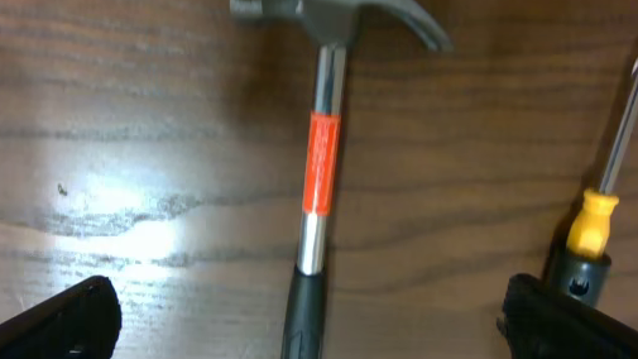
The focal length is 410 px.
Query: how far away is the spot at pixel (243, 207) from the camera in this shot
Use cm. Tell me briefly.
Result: Roughly 15.2 centimetres from the viewpoint.
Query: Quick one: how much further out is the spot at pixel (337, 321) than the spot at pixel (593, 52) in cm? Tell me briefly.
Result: Around 3.3 centimetres, I think.
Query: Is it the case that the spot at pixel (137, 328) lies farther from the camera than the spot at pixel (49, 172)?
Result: yes
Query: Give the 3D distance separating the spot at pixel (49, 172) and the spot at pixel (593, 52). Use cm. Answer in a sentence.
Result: They're about 19.4 centimetres apart.
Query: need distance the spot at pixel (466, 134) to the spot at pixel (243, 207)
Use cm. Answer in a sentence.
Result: I get 8.5 centimetres.
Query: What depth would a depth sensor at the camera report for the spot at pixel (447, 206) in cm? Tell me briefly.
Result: Looks like 15.8 centimetres.
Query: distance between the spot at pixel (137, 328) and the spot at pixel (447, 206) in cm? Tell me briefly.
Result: Just about 13.4 centimetres.
